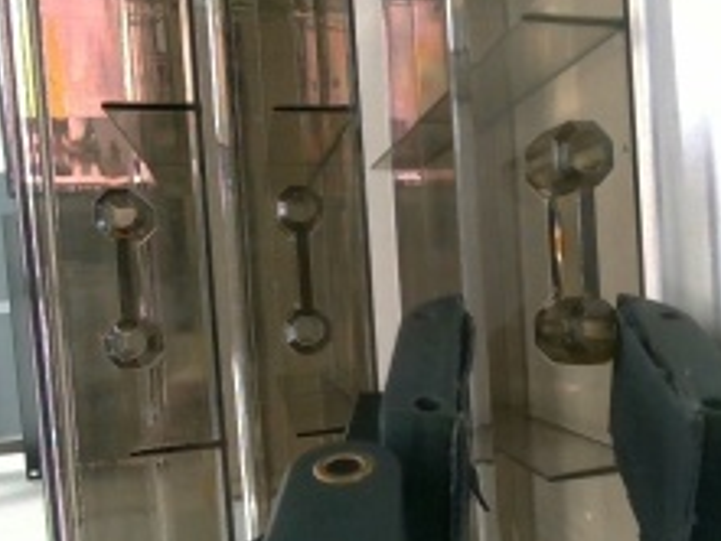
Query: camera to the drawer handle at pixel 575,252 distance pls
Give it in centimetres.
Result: 9.5 centimetres.
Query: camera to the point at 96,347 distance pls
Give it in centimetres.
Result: 15.0 centimetres.
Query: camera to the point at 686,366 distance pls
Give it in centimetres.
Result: 7.5 centimetres.
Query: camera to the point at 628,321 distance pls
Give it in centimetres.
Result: 8.8 centimetres.
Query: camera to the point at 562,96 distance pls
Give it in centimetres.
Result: 10.5 centimetres.
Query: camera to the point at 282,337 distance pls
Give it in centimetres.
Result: 15.6 centimetres.
